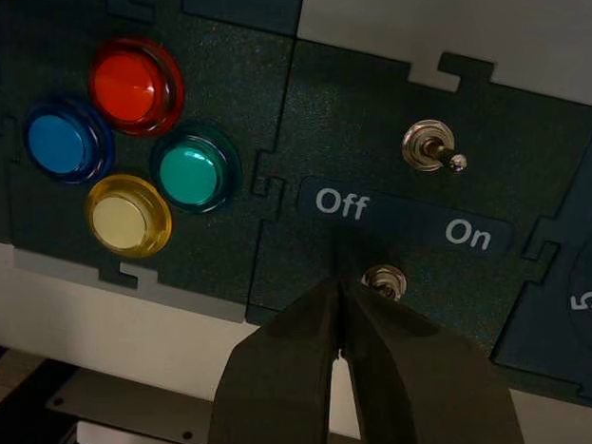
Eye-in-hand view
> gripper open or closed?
Closed, or very nearly.
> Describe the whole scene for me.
Dark interlocking panels sit against a pale surface, with four round buttons in red, blue, green and yellow on the left one. The middle panel has two metal toggle switches with an Off/On label between them, and part of another panel marked with a 5 shows at the right edge. Dark gripper fingers reach in from the bottom, near the lower toggle.
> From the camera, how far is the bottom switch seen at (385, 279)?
14.8 cm.
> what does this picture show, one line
A robot or hand-held gripper near a toggle switch on a dark control panel with colored push buttons.
